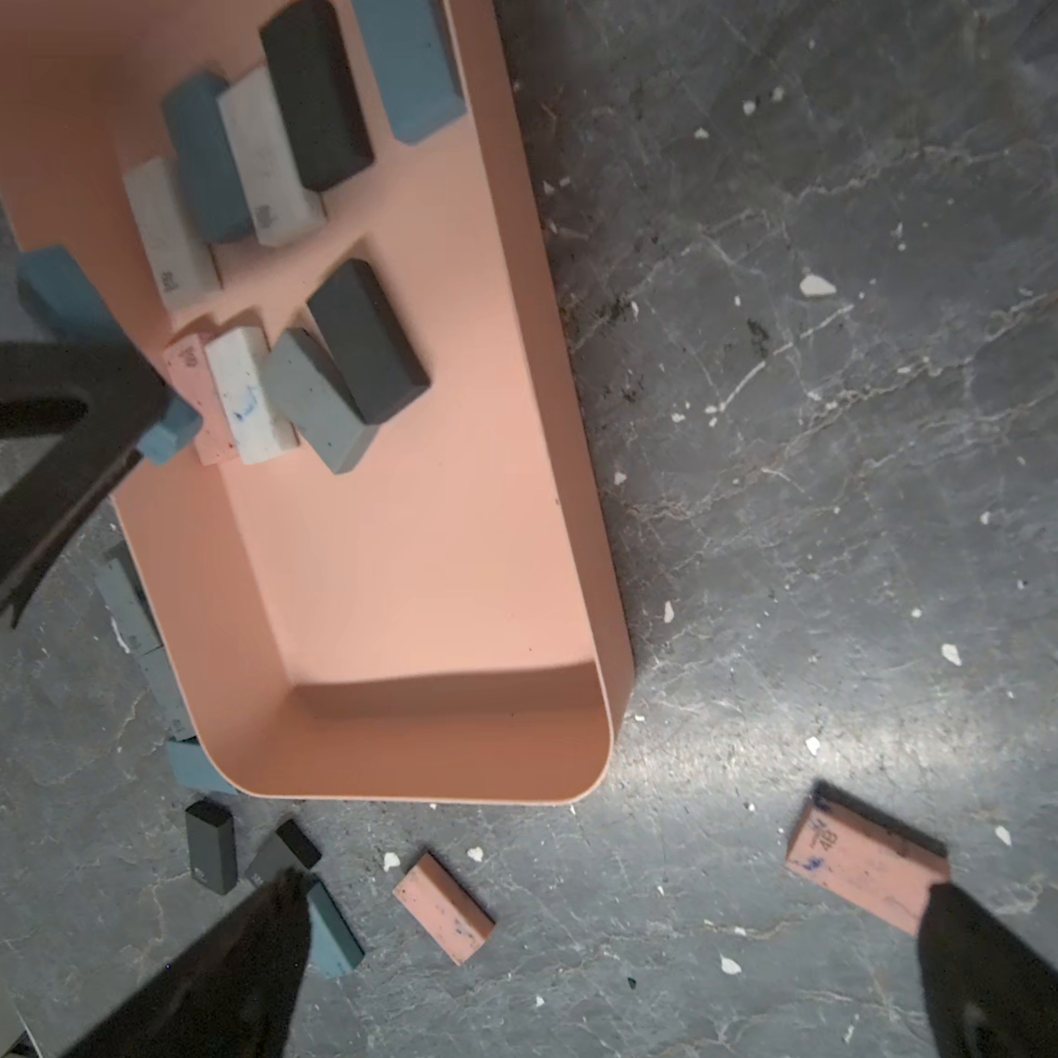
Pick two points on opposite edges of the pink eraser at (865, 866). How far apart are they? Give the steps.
Real size ≈ 2.8 cm
Edge pixels: (847, 900), (885, 829)
Size in pixels = √((885 - 847)² + (900 - 829)²) = 81 px
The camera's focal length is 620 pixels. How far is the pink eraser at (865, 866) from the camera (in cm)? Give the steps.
Depth = focal length · real size / size in pixels = 620 · 2.8 / 81 = 21.4 cm
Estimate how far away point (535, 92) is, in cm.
18.6
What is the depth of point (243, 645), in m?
0.270
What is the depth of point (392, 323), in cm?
21.2
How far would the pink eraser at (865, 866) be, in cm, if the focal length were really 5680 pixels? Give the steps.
Depth = focal length · real size / size in pixels = 5680 · 2.8 / 81 = 196.3 cm
